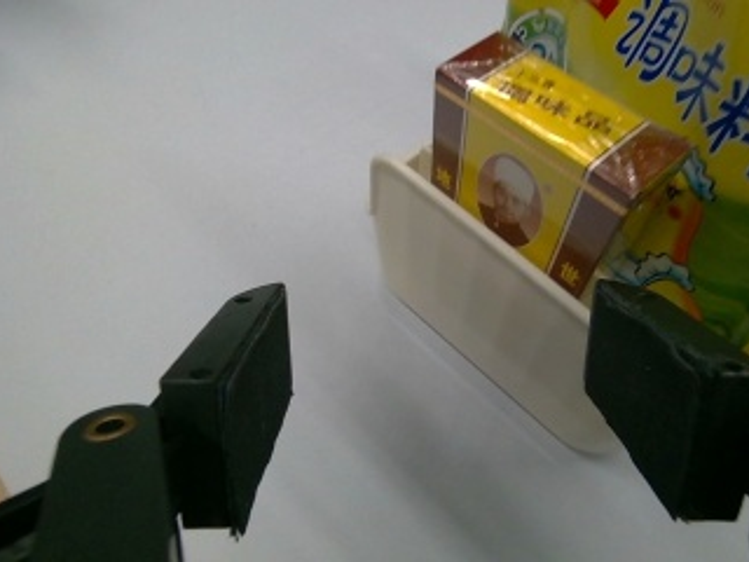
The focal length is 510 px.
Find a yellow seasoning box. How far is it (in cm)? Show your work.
Pixel: (551, 160)
Edge pixels: (439, 69), (625, 215)
Size in the image = √((625 - 439)² + (215 - 69)²) = 236 px
True size ≈ 5.7 cm
Depth = focal length × true size / size in the image = 510 × 5.7 / 236 = 12.3 cm
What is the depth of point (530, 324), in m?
0.15
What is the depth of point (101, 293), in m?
0.24
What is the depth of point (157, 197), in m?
0.27
